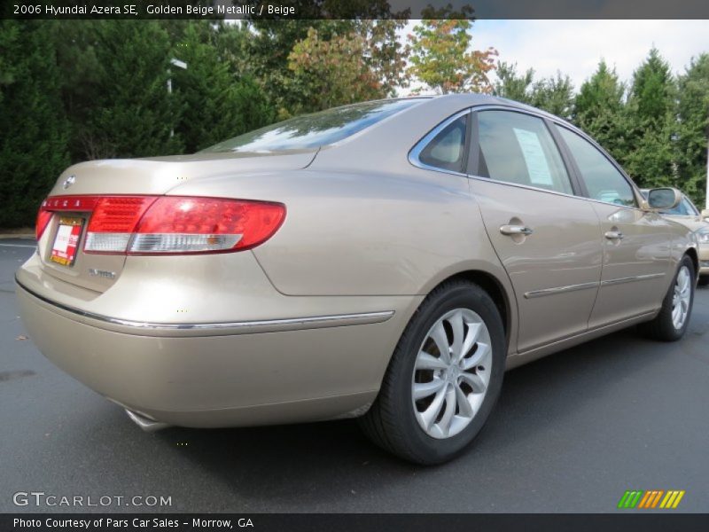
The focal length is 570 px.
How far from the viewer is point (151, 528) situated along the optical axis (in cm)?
192

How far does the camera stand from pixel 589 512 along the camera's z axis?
204cm

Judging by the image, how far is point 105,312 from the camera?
1797mm

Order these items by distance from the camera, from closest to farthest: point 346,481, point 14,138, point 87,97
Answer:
point 346,481 → point 14,138 → point 87,97

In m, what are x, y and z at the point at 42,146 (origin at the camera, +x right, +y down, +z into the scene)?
(-7.51, -2.86, 13.61)

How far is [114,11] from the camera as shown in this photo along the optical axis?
15.8 m

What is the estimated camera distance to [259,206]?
183 cm

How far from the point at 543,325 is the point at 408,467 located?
1.05 meters

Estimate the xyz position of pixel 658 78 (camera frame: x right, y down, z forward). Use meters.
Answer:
(12.69, -7.81, 23.61)

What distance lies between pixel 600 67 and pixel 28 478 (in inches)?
1127

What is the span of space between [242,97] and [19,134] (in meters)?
8.15

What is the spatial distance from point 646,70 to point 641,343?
2392 cm

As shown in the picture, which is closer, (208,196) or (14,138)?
(208,196)

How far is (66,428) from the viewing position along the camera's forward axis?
8.80 ft

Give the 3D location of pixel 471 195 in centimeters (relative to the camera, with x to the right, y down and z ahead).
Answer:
(51, -31, 246)

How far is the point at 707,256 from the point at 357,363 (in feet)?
23.6

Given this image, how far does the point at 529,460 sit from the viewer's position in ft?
7.93

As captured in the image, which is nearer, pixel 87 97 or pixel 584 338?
pixel 584 338

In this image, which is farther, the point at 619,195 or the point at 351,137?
the point at 619,195

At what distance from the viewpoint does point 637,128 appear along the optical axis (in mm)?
22938

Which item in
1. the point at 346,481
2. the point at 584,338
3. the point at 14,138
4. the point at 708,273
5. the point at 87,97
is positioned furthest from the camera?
the point at 87,97

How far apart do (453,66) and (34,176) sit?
578 inches

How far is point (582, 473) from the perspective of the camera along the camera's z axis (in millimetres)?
2307
